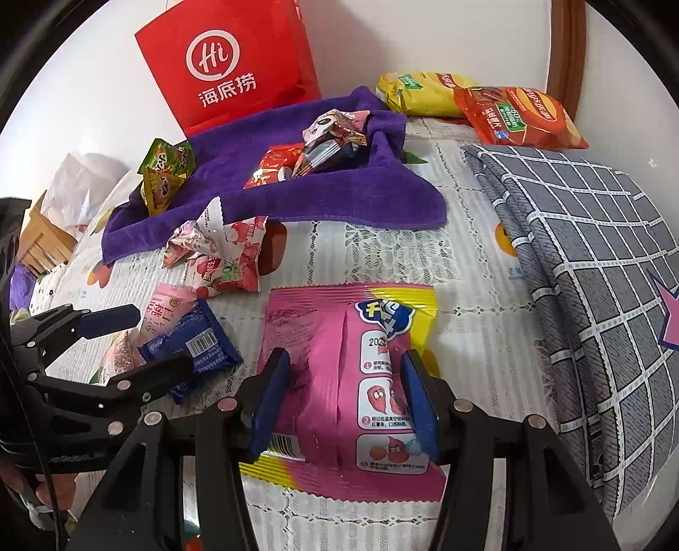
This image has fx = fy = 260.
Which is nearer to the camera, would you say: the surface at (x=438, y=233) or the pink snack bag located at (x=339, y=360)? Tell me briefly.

The pink snack bag located at (x=339, y=360), I think.

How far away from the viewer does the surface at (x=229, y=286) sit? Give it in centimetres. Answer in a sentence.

The surface at (x=229, y=286) sits about 17.5cm away.

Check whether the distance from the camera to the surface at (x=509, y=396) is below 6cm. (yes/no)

No

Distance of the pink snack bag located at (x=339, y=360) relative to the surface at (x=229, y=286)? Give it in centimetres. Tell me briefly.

approx 11.1cm

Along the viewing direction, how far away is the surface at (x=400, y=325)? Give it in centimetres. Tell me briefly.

Depth: 12.7cm.

